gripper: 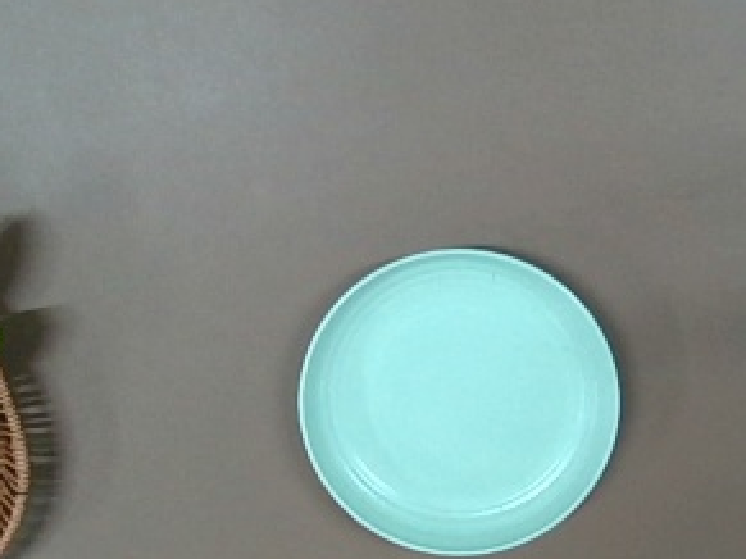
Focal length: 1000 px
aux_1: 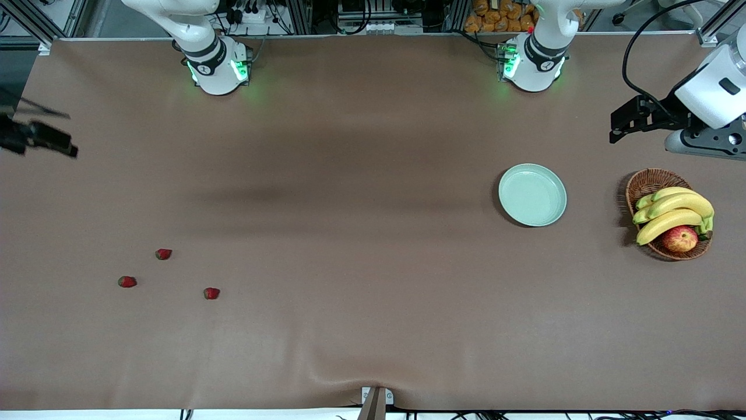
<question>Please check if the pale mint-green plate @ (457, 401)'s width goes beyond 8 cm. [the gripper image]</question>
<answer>Yep</answer>
